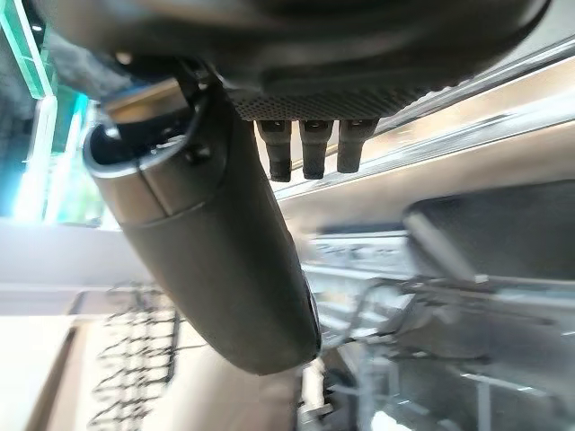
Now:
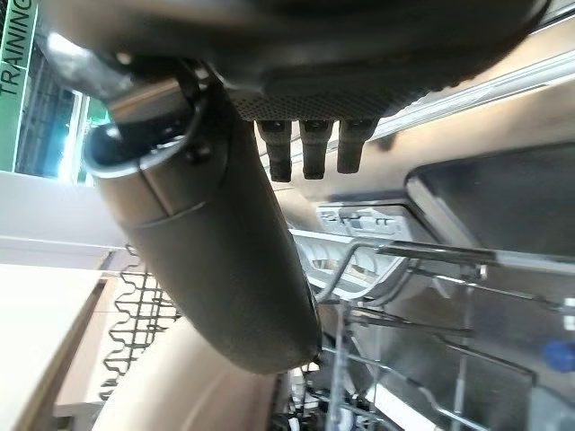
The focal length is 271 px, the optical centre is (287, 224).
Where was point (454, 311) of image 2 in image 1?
[453, 335]
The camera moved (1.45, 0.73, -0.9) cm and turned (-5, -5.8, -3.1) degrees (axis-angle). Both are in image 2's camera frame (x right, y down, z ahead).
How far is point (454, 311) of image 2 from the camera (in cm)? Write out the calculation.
Same point in image 1: (453, 335)
Lens distortion: small
With the camera's turn undone = (453, 335) rotated by (5, 5.8, 3.1) degrees = (481, 325)
Parallax in x = 481 - 454 = 27 px
Pixels from centre = 481 - 287 = 194 px
Depth = (focal length * move right - pixels from centre * move ahead) / parallax = (271 * 1.45 - 194 * (-0.9)) / 27 = (392.95 - (-174.6)) / 27 = 567.55 / 27 = 21.0 cm
